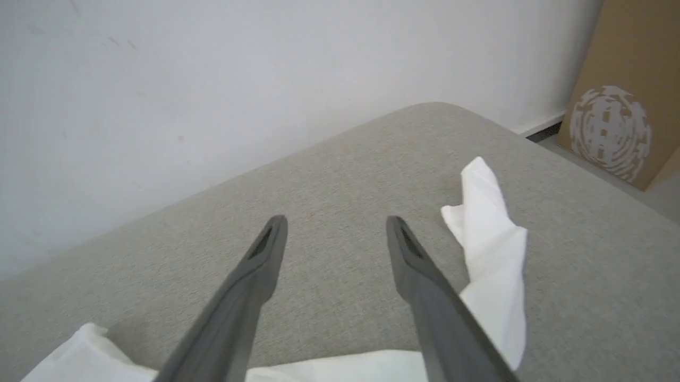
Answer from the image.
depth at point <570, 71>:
66.7 cm
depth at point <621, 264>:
18.6 cm
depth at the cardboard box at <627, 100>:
54.6 cm
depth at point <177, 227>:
33.5 cm
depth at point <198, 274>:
26.1 cm
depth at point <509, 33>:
54.2 cm
